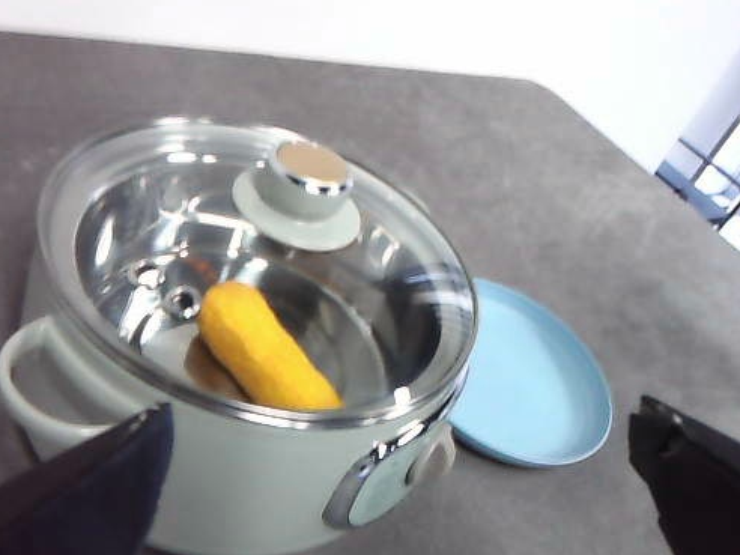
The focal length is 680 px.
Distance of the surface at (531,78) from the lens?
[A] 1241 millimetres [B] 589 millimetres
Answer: A
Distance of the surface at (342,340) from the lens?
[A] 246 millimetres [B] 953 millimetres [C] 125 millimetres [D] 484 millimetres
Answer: D
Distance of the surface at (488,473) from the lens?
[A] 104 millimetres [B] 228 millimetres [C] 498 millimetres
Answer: C
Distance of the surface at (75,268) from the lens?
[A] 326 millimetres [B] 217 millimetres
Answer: A
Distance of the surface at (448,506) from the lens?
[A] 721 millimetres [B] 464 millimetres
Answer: B
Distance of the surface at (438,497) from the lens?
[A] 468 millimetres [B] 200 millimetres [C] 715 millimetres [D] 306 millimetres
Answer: A
